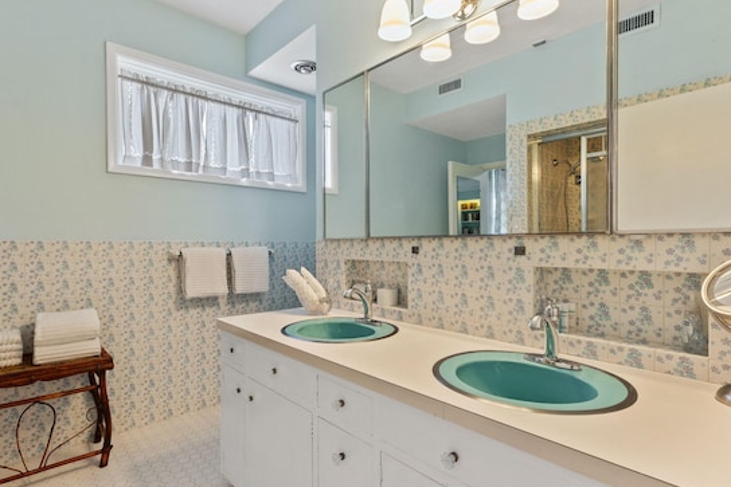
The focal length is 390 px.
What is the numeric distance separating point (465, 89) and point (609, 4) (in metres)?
0.52

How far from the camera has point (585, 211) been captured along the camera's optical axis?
1.22m

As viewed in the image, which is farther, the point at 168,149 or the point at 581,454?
the point at 168,149

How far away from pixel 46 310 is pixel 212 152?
1.40m

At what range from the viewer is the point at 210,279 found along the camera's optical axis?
102 inches

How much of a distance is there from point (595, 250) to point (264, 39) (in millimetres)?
2550

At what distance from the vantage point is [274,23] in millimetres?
2645

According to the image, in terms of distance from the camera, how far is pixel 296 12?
2483 mm

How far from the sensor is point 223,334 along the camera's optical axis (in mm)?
1836

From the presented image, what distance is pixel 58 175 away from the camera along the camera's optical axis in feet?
6.96

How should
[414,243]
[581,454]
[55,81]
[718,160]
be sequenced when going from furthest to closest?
[55,81], [414,243], [718,160], [581,454]

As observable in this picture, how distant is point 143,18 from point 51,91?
76cm

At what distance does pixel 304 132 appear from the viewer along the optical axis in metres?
3.20

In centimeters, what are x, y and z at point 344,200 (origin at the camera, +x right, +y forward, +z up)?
(-12, 220, 24)

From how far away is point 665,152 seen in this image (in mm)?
1074

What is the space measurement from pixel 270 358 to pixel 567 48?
149 cm

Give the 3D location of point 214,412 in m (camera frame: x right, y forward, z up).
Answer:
(-1.05, 2.67, -1.17)

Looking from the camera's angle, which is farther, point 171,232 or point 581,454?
point 171,232

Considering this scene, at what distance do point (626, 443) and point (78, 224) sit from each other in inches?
104

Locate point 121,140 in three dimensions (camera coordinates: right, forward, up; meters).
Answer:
(-1.52, 2.37, 0.64)

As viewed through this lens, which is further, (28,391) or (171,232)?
(171,232)

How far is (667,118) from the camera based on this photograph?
1.07 m

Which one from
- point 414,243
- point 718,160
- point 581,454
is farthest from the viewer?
point 414,243
